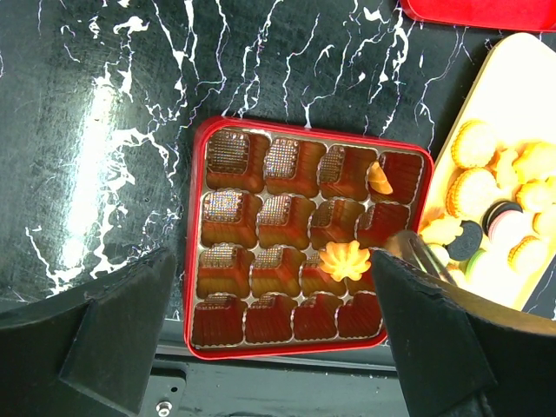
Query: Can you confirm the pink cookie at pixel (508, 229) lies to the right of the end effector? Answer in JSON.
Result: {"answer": true}
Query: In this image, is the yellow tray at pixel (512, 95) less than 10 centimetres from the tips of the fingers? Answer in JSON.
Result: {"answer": false}
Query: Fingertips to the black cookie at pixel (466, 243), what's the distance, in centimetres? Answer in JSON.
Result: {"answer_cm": 29.0}
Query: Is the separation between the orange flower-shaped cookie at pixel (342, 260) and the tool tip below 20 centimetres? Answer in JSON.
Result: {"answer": true}
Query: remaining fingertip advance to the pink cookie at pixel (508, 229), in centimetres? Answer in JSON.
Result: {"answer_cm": 14.0}
